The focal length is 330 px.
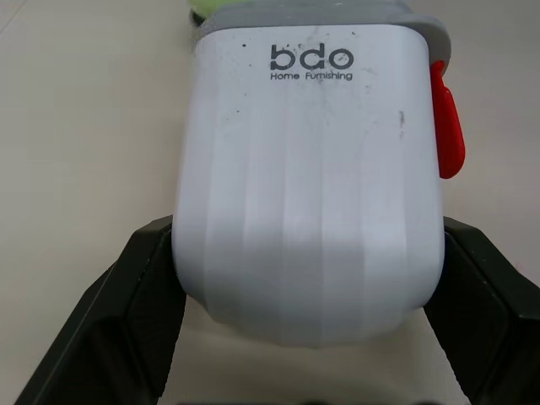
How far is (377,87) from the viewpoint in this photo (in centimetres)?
7.4

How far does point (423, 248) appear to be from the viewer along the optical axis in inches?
2.56

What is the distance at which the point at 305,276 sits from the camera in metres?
0.06

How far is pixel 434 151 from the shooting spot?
0.07m

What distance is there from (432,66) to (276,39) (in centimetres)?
4.3

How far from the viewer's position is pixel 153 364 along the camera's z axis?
0.218ft

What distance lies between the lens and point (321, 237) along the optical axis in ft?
0.21

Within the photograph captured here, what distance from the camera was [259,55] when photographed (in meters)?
0.08

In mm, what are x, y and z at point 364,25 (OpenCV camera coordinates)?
(22, -42, 78)

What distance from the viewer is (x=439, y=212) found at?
0.227 ft

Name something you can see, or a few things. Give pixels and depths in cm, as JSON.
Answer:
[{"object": "case", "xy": [313, 193], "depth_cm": 6.7}, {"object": "red clasp", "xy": [446, 127], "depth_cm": 8.4}]

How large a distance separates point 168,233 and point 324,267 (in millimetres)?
38

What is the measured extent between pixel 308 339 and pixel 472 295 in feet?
0.11

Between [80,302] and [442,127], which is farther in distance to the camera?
[442,127]

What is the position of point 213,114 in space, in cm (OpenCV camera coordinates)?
(-1.3, -2.0, 7.5)

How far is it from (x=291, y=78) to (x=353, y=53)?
16 mm
